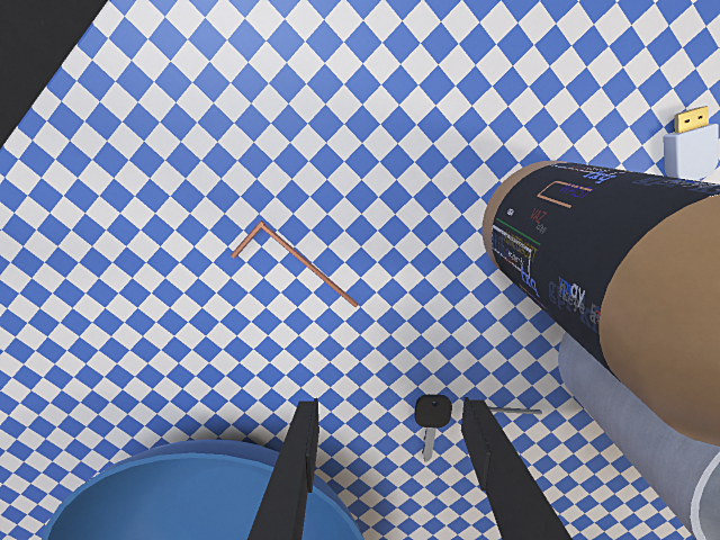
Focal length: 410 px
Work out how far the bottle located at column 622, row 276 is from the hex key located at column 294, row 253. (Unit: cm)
~15.0 centimeters.

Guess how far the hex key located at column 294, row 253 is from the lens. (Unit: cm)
~21.6 centimeters.

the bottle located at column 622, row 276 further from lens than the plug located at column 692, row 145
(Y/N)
N.

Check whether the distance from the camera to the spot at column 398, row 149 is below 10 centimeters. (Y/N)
N.

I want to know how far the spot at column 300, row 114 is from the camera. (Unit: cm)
~19.6 centimeters.

